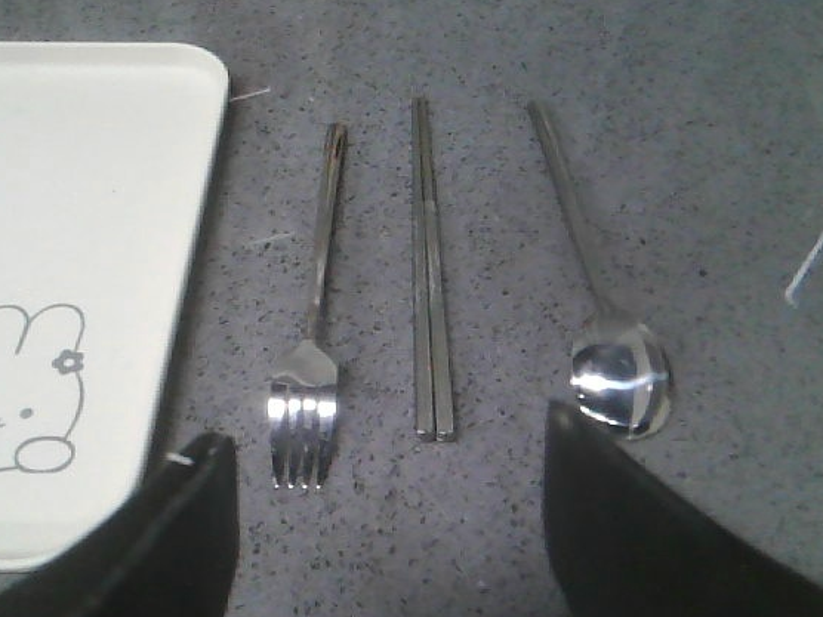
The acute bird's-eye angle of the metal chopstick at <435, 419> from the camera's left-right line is 90 deg.
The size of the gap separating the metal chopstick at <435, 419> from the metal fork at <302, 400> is 2.9 centimeters.
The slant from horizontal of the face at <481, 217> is 0 deg.
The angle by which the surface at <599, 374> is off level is 3 deg.
